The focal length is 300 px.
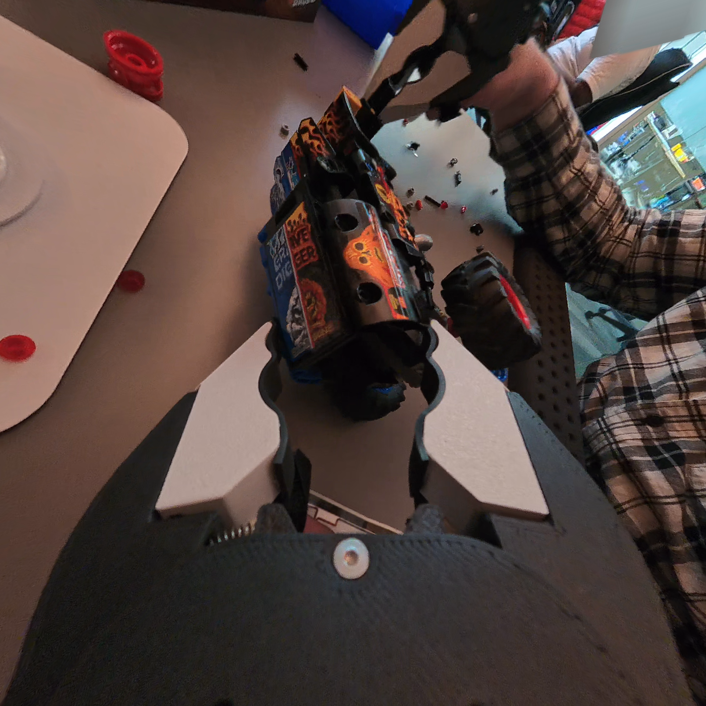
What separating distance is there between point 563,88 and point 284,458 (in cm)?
46.8

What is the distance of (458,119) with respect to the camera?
51.1cm

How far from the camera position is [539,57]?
29.5 centimetres

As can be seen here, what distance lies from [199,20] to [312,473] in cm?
38.8

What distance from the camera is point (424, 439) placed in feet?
0.244

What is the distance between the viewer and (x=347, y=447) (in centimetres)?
19.4

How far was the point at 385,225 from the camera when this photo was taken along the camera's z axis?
0.139 metres

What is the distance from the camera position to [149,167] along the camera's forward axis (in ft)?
0.609

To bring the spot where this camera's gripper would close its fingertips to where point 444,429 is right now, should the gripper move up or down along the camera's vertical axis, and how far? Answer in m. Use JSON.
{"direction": "down", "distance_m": 0.036}

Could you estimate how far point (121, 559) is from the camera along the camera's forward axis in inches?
2.06

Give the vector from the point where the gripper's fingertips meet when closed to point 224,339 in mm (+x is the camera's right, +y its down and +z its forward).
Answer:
(-77, 8, 25)

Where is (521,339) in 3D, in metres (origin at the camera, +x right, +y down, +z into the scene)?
(0.075, -0.006, 0.133)

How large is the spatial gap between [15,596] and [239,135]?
0.295 meters

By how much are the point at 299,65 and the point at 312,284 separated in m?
0.339

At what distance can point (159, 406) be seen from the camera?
0.486ft

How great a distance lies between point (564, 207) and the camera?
1.292 ft

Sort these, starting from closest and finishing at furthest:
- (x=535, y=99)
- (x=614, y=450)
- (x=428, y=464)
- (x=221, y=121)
(x=428, y=464), (x=221, y=121), (x=614, y=450), (x=535, y=99)

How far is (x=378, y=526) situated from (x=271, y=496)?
0.139 m

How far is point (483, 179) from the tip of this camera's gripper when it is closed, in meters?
0.468

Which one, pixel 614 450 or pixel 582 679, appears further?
pixel 614 450

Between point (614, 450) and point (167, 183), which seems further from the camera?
point (614, 450)

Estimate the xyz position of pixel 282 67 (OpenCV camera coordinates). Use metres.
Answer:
(-0.071, -0.288, 0.299)

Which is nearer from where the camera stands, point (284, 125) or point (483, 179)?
point (284, 125)

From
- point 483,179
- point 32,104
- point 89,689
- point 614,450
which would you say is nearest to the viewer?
point 89,689

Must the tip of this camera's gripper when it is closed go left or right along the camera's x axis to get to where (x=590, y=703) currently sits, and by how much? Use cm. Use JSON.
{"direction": "right", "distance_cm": 2.9}

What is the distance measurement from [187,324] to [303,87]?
0.296 m

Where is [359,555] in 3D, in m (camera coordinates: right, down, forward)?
(0.001, 0.035, 0.051)
